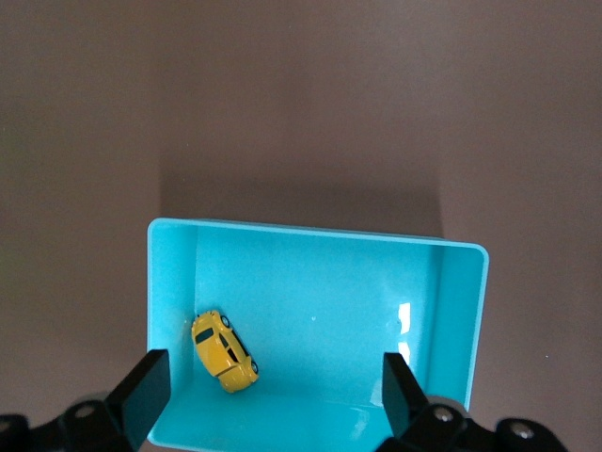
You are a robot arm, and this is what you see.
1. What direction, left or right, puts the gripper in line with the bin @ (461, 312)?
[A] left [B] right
B
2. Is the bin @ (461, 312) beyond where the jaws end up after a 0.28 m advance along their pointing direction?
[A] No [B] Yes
A
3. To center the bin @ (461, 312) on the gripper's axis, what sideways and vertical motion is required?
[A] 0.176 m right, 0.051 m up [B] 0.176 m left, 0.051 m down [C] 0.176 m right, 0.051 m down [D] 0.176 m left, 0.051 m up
C
